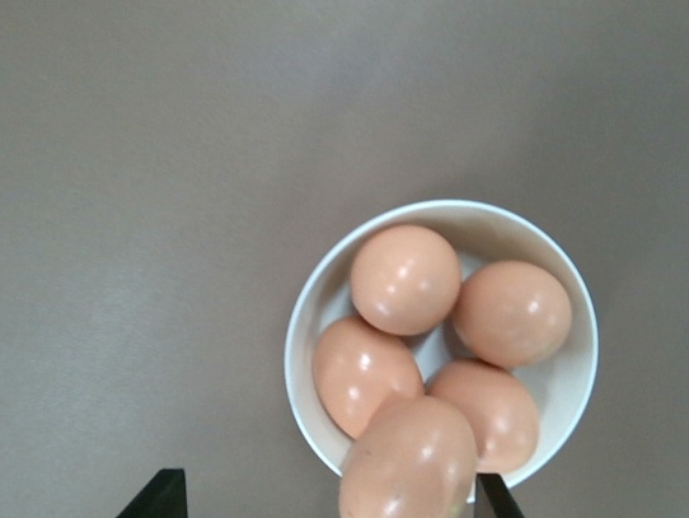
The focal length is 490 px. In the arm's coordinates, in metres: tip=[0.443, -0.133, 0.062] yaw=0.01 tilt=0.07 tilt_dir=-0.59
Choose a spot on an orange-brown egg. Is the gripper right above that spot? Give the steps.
Orange-brown egg: pixel (365, 365)
Where the gripper would land: (334, 447)
Offset right in the picture: about 0.012 m
Offset up in the picture: about 0.032 m
Picture right, in the arm's axes = (cos(yaw), sin(yaw)) = (cos(0.01), sin(0.01)) = (1.000, 0.010)
Picture up, in the arm's axes = (-sin(yaw), cos(yaw)) = (-0.010, 1.000)
Move = offset right * picture right + offset up * picture up = 0.012 * (1.000, 0.010) + 0.032 * (-0.010, 1.000) = (0.012, 0.032) m
Goal = tip + move = (0.443, -0.133) + (0.012, 0.032) = (0.455, -0.101) m
Distance to move = sqrt(0.012^2 + 0.032^2) = 0.034 m
Lined up (within 0.02 m)? 0.034 >= 0.02, so no
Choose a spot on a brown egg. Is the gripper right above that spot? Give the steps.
Brown egg: pixel (409, 467)
Where the gripper would land: (334, 447)
Offset right in the picture: about 0.025 m
Offset up in the picture: about 0.004 m
Picture right, in the arm's axes = (cos(yaw), sin(yaw)) = (cos(0.01), sin(0.01)) = (1.000, 0.010)
Picture up, in the arm's axes = (-sin(yaw), cos(yaw)) = (-0.010, 1.000)
Move = offset right * picture right + offset up * picture up = 0.025 * (1.000, 0.010) + 0.004 * (-0.010, 1.000) = (0.025, 0.004) m
Goal = tip + move = (0.443, -0.133) + (0.025, 0.004) = (0.468, -0.129) m
Distance to move = sqrt(0.025^2 + 0.004^2) = 0.025 m
Lined up (within 0.02 m)? 0.025 >= 0.02, so no
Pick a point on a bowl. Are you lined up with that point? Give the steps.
Bowl: pixel (483, 232)
Where the gripper would land: (334, 447)
Offset right in the picture: about 0.060 m
Offset up in the picture: about 0.081 m
Picture right, in the arm's axes = (cos(yaw), sin(yaw)) = (cos(0.01), sin(0.01)) = (1.000, 0.010)
Picture up, in the arm's axes = (-sin(yaw), cos(yaw)) = (-0.010, 1.000)
Move = offset right * picture right + offset up * picture up = 0.060 * (1.000, 0.010) + 0.081 * (-0.010, 1.000) = (0.059, 0.082) m
Goal = tip + move = (0.443, -0.133) + (0.059, 0.082) = (0.502, -0.051) m
Distance to move = sqrt(0.059^2 + 0.082^2) = 0.101 m
Lined up (within 0.02 m)? 0.101 >= 0.02, so no
